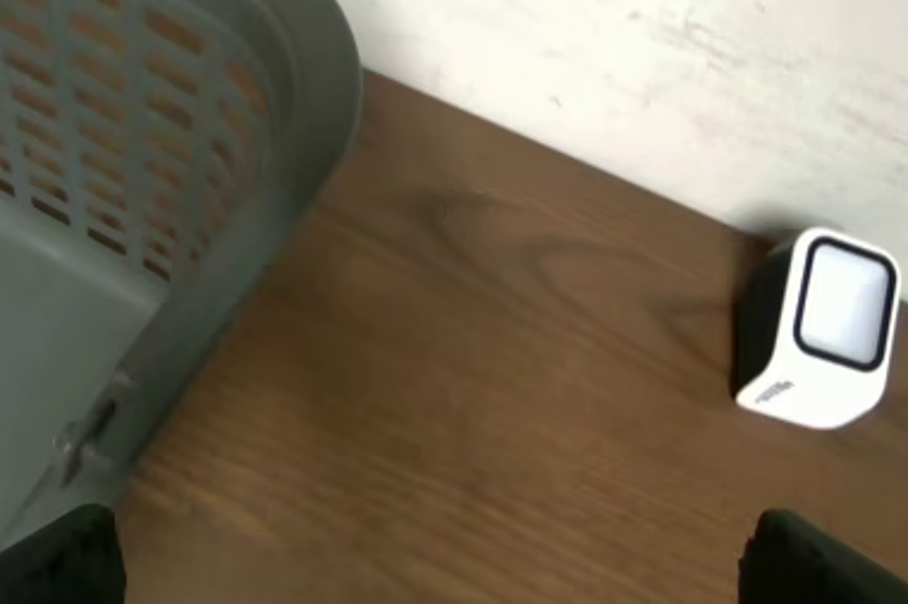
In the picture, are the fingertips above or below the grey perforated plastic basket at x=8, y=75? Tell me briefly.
The fingertips appear below the grey perforated plastic basket at x=8, y=75 in the picture.
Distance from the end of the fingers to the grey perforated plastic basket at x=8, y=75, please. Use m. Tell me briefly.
About 0.374 m.
